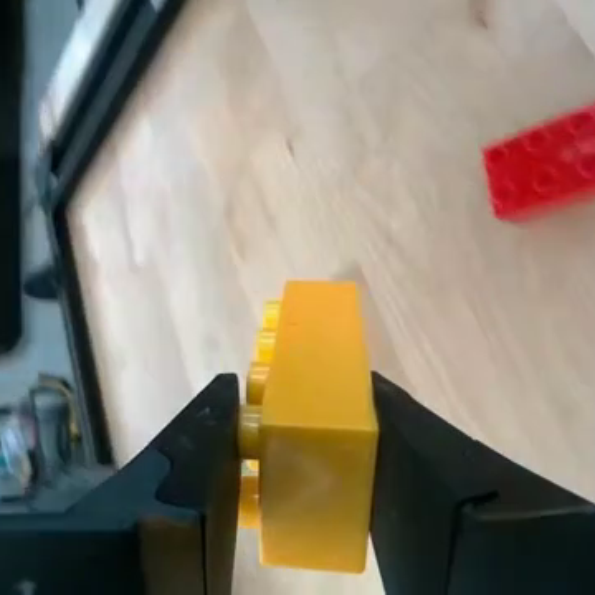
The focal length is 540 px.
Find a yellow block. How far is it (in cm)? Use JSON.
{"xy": [318, 437], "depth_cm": 8.3}
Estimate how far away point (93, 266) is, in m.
0.572
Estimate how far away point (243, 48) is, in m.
0.378
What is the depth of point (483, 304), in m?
0.241
